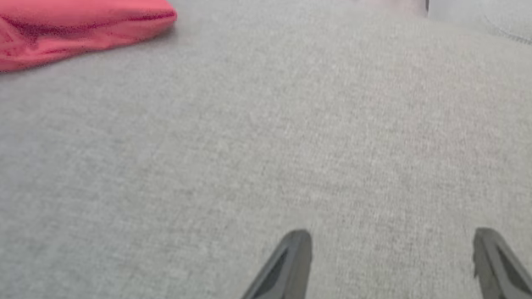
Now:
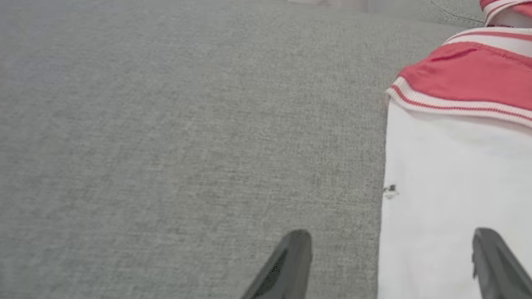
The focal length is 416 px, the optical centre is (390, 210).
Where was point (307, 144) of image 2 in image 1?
[406, 88]
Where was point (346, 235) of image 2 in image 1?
[431, 135]
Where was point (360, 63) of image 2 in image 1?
[438, 50]
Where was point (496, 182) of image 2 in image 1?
[526, 125]
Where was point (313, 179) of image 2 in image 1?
[410, 106]
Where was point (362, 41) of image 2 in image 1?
[439, 37]
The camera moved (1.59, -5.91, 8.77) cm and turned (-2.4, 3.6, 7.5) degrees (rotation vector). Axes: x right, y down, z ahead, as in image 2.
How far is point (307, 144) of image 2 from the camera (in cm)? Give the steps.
Same point in image 1: (406, 88)
Lens distortion: small
Without the rotation = (406, 88) rotated by (2.4, -3.6, -7.5) degrees = (363, 69)
Disparity in y = 69 - 144 = -75 px
Pixels from centre = 69 - 210 = -141 px
Depth = (focal length · move down - pixels from centre · move ahead) / disparity = (416 · (-5.91) - (-141) · 8.77) / (-75) = (-2458.56 - (-1236.57)) / (-75) = -1221.99 / (-75) = 16.3 cm
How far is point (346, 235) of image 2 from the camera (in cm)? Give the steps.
Same point in image 1: (431, 135)
Lens distortion: small
Without the rotation = (431, 135) rotated by (2.4, -3.6, -7.5) degrees = (394, 114)
Disparity in y = 114 - 235 = -121 px
Pixels from centre = 114 - 210 = -96 px
Depth = (focal length · move down - pixels from centre · move ahead) / disparity = (416 · (-5.91) - (-96) · 8.77) / (-121) = (-2458.56 - (-841.92)) / (-121) = -1616.64 / (-121) = 13.4 cm
